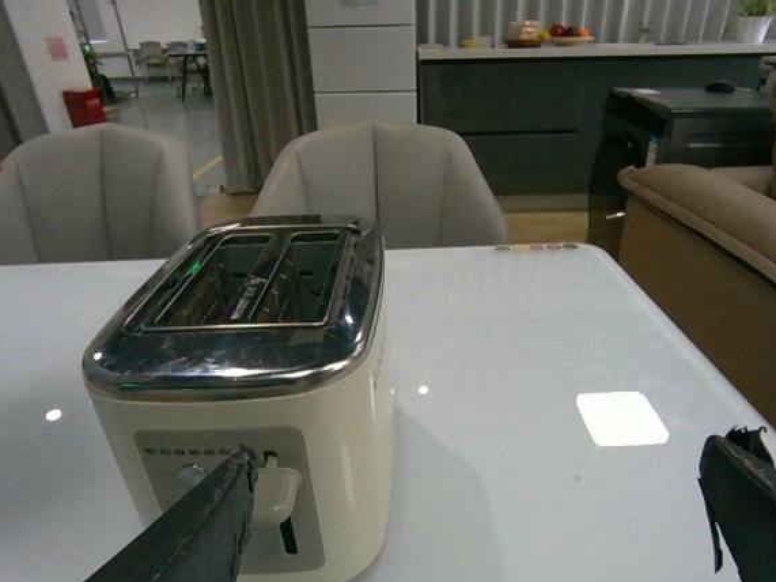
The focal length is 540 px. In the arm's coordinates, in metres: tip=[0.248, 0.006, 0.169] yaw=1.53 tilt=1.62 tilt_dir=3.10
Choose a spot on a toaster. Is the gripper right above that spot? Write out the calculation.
Toaster: pixel (248, 393)
Going straight down, the gripper lands: below the image
Offset right in the image: about -0.088 m
Offset up in the image: about 0.134 m
Image right, in the arm's axes = (cos(yaw), sin(yaw)) = (cos(1.53), sin(1.53)) = (0.041, 0.999)
Image up, in the arm's axes = (-sin(yaw), cos(yaw)) = (-0.999, 0.041)
Move = offset right * image right + offset up * image up = -0.088 * (0.041, 0.999) + 0.134 * (-0.999, 0.041) = (-0.137, -0.082) m
Goal = tip + move = (0.248, 0.006) + (-0.137, -0.082) = (0.111, -0.076) m
Distance to move = sqrt((-0.137)^2 + (-0.082)^2) = 0.160 m
Lined up (within 0.02 m)? 0.160 >= 0.02, so no
